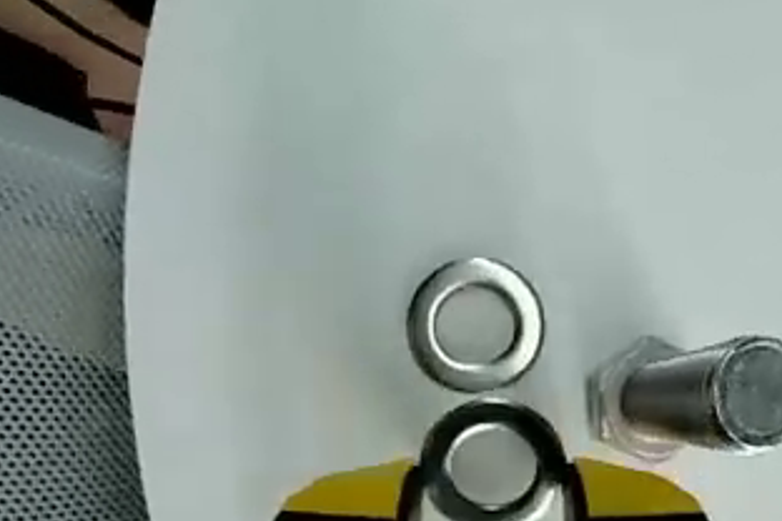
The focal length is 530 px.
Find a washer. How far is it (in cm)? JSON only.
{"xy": [464, 274], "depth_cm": 14.6}
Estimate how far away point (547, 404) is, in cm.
13.5
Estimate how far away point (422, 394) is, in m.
0.137
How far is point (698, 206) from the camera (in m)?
0.151
